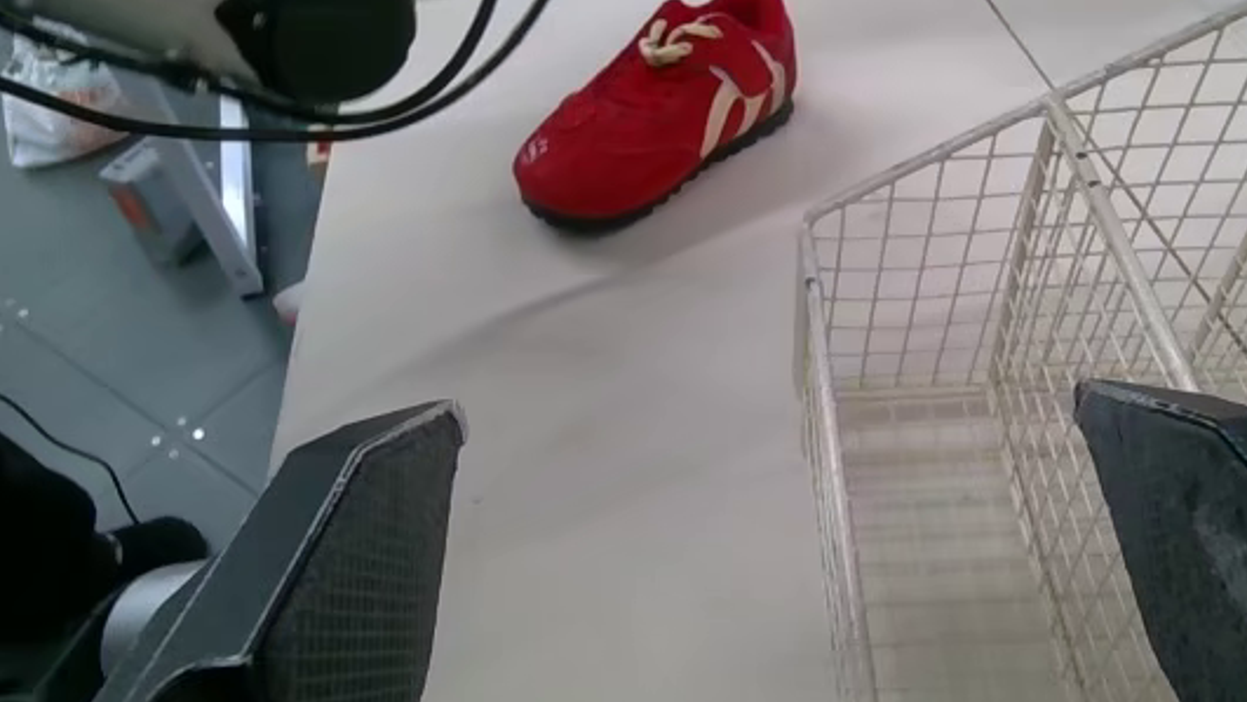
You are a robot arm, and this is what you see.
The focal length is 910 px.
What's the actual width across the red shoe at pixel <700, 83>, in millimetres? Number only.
70
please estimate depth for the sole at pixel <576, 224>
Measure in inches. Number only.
16.5
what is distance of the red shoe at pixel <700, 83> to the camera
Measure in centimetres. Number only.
41.8
